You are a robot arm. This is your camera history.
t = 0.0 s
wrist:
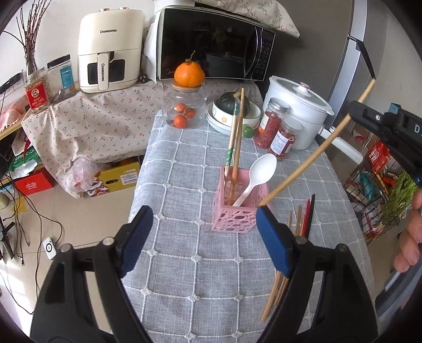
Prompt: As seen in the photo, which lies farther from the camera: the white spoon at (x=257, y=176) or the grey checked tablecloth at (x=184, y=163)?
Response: the grey checked tablecloth

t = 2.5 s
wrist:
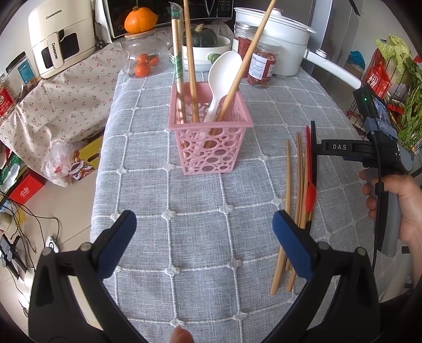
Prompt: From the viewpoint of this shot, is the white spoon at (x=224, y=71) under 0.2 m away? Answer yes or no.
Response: yes

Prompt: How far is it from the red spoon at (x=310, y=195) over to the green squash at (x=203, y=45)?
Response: approx. 0.386 m

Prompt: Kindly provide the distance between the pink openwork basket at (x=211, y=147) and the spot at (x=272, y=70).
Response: approx. 0.273 m

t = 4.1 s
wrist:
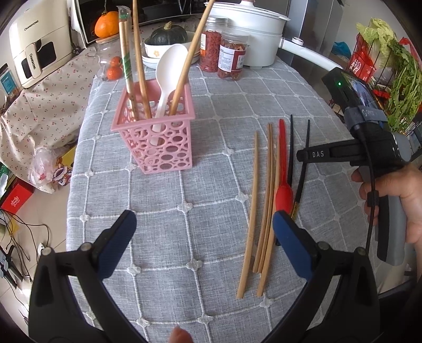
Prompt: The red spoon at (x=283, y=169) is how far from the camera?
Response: approx. 0.215 m

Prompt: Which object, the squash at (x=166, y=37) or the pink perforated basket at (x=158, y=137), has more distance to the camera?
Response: the squash

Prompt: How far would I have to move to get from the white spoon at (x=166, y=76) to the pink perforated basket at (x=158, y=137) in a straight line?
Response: approx. 0.068 m

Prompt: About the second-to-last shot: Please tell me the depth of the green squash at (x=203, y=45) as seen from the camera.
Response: approx. 0.314 m

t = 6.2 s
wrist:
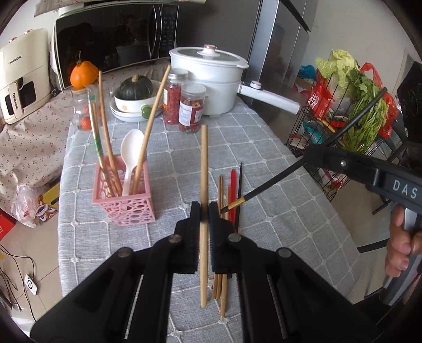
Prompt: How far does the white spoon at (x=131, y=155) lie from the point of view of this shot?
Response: approx. 0.205 m

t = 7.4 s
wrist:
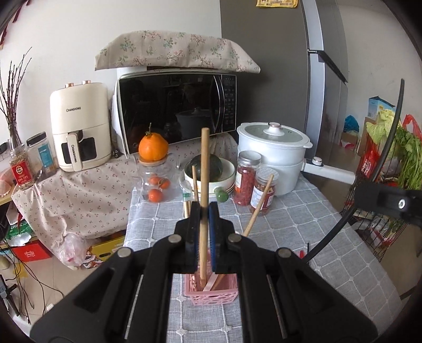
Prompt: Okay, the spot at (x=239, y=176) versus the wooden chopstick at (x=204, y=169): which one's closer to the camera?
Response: the wooden chopstick at (x=204, y=169)

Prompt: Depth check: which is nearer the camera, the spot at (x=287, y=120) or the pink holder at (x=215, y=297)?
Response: the pink holder at (x=215, y=297)

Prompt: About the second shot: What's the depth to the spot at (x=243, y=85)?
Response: approx. 0.339 m

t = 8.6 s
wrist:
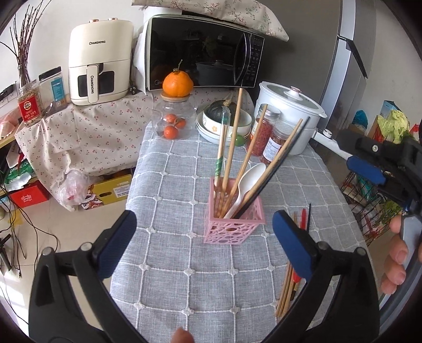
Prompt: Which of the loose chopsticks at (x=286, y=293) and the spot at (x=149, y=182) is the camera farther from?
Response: the spot at (x=149, y=182)

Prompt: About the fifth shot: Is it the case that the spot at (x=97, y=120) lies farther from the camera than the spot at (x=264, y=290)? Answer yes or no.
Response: yes

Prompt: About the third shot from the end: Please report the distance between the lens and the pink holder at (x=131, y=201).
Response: approx. 0.185 m

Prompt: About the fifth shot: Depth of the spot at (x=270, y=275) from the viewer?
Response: approx. 0.060 m

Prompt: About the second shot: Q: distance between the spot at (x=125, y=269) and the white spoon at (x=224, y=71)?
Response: approx. 0.255 m

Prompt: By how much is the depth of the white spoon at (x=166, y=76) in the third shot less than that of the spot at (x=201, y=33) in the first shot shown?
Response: 0.223 m

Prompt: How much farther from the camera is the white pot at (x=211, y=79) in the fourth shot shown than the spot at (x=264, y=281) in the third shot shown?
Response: 0.233 m

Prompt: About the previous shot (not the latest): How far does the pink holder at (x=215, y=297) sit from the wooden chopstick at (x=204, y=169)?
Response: approx. 0.191 m

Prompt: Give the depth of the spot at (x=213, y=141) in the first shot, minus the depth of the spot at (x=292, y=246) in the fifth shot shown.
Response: 0.146 m

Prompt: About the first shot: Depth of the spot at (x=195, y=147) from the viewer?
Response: approx. 0.419 m

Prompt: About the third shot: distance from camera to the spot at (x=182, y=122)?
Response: approx. 0.143 m

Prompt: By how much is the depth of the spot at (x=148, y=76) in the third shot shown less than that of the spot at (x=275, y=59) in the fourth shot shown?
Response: 0.215 m

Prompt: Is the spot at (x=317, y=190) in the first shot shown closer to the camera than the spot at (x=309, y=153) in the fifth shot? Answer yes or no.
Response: yes

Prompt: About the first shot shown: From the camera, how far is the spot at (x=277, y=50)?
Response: approx. 0.621 m

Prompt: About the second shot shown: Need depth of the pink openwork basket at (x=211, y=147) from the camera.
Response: approx. 0.173 m

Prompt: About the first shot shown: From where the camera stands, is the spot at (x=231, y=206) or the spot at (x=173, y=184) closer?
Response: the spot at (x=231, y=206)

